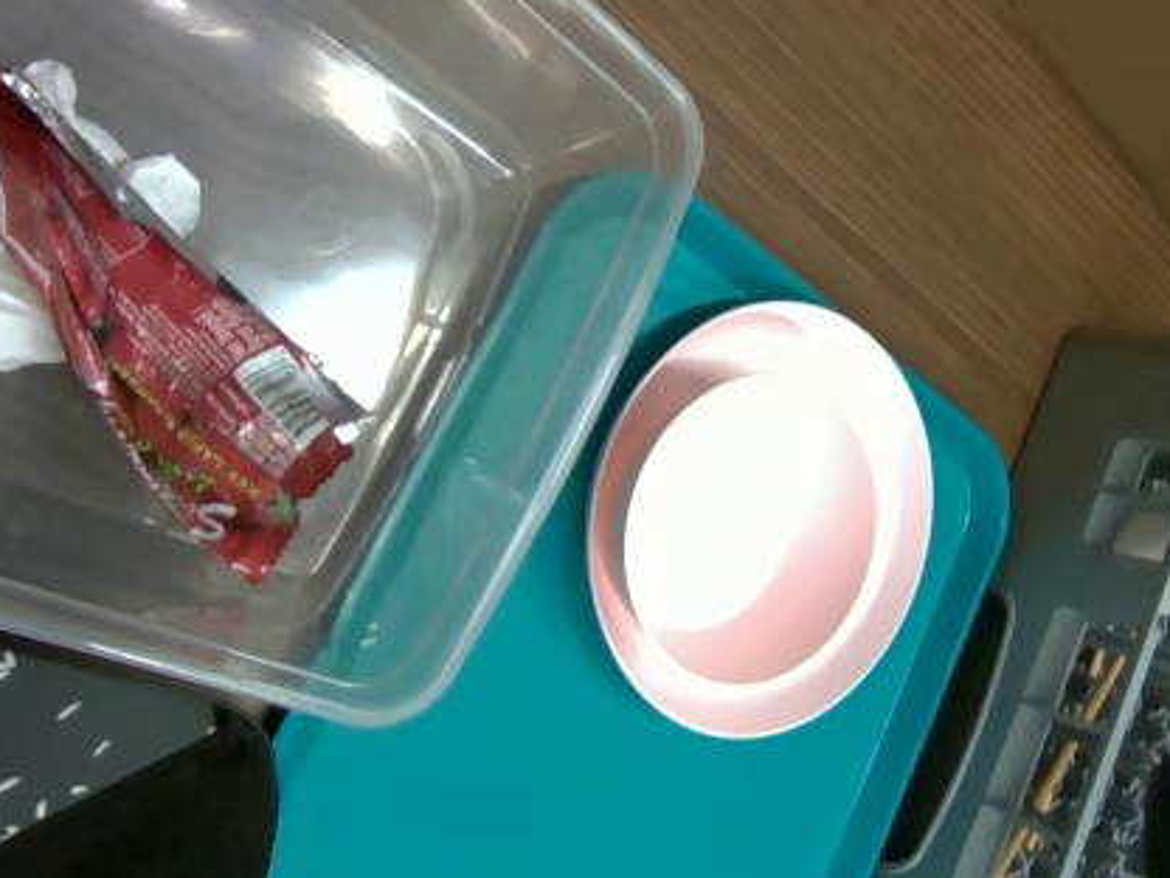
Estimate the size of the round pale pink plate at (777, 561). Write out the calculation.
Real size ≈ 18.3 cm
Edges: (760, 305), (760, 735)
Size in pixels = 735 - 305 = 430 px
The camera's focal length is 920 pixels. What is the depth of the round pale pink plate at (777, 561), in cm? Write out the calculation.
Depth = focal length × real size / size in pixels = 920 × 18.3 / 430 = 39.2 cm
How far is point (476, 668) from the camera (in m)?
0.339
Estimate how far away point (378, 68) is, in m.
0.294
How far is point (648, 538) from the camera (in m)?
0.374
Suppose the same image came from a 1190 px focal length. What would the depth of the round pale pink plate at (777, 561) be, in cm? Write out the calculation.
Depth = focal length × real size / size in pixels = 1190 × 18.3 / 430 = 50.6 cm
